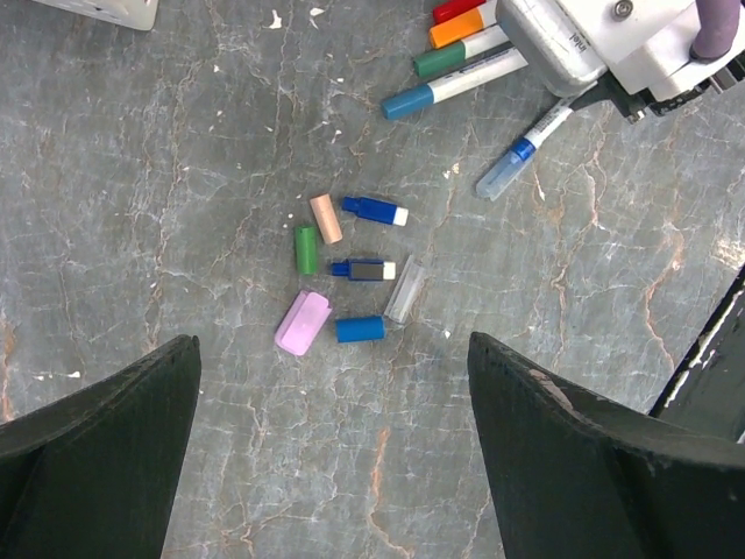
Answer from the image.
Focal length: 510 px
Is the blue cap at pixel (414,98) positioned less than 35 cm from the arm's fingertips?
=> yes
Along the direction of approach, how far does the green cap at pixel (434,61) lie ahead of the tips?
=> 21.2 cm
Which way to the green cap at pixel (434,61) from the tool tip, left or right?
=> right
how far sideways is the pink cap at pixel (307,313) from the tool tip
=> left by 1.7 cm
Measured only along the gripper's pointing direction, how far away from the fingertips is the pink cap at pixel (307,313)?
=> 10.8 cm
